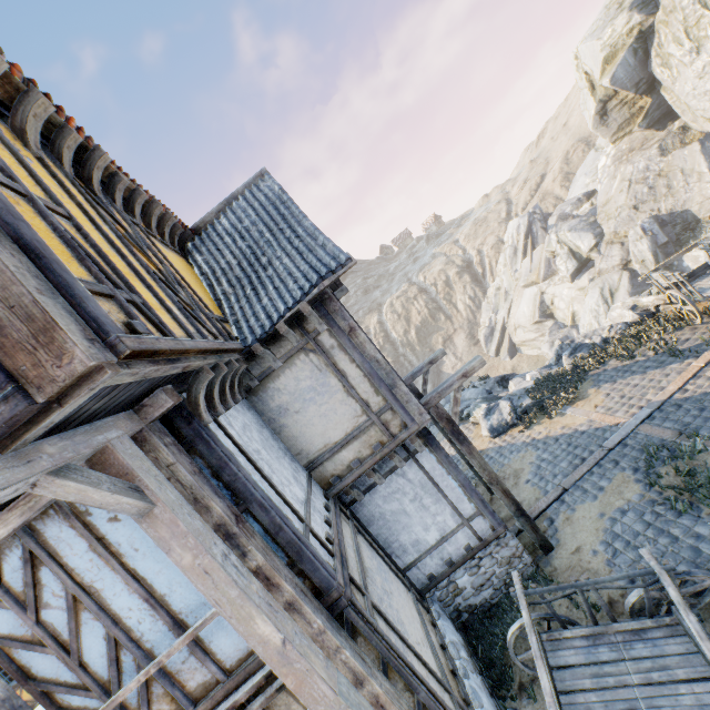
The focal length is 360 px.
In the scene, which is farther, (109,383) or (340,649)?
(340,649)

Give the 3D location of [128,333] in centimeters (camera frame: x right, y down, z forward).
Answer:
(-155, -15, 242)

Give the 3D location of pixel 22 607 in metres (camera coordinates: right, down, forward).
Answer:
(-3.38, 2.56, 3.61)

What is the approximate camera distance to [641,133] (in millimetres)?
28344

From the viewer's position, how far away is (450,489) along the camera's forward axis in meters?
7.10

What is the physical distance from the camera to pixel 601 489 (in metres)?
7.70

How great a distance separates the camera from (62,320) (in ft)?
6.30

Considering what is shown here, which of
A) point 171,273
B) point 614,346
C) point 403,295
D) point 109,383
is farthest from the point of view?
point 403,295

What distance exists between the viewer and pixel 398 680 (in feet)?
13.4

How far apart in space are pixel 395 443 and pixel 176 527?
4100 millimetres

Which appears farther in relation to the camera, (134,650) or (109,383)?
(134,650)

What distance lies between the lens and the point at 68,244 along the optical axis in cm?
256

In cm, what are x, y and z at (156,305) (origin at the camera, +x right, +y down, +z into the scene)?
(-191, -48, 342)

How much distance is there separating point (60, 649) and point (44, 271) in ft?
13.2

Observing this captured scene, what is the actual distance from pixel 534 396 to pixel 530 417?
0.89 metres

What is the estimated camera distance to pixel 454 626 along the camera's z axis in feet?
22.1

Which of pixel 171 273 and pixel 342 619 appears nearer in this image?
pixel 342 619

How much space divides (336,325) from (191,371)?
9.03 feet

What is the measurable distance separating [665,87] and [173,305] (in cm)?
3664

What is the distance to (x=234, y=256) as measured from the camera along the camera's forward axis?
7.02 metres

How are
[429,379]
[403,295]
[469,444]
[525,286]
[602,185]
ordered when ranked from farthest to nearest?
[403,295] > [429,379] > [525,286] > [602,185] > [469,444]

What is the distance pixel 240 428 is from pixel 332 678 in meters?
2.91

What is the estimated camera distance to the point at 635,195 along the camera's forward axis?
27.7m
